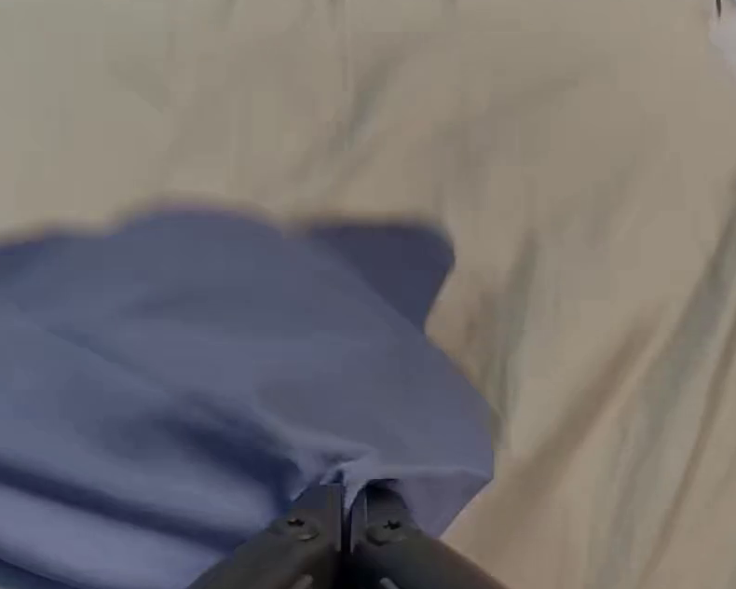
Quick sanity check: the point at column 187, row 220 more than 4 inches out from the camera? Write 1 for yes and 0 for no.
1
Compute the norm of the vector from the point at column 656, row 164 to the point at column 187, row 220. Answer in inches. Number only.
9.9
whether the point at column 711, row 537 is farther from the viewer than the point at column 656, row 164
Write 1 for yes and 0 for no.
0
camera to the point at column 596, row 166 distance pls
Answer in inches. Number only.
10.3
Calculate the distance from the point at column 230, row 116 to the point at column 655, row 327. Answer in inches. Number only.
9.4
Compute the depth of the point at column 655, row 327 in camera coordinates. Answer in inches. Number only.
8.7
